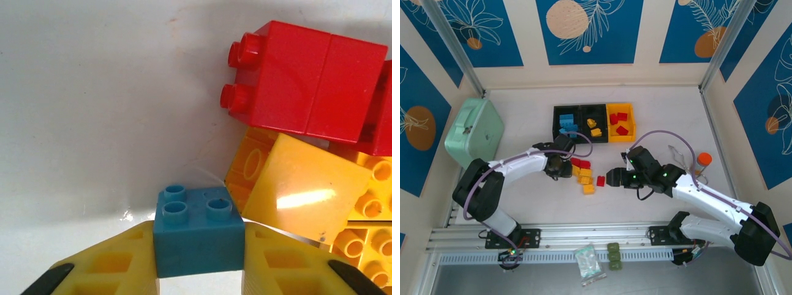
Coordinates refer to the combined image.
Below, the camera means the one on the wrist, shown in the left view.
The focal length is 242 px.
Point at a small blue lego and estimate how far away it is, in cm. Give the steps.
Pixel: (198, 236)
Edges: (153, 233), (244, 224)
Apparent size = √((244 - 153)² + (233 - 224)²) = 91 px
Real size ≈ 3.1 cm
Depth = focal length × real size / apparent size = 242 × 3.1 / 91 = 8.2 cm
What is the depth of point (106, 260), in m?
0.071
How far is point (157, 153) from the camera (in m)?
0.106
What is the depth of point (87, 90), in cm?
9.8
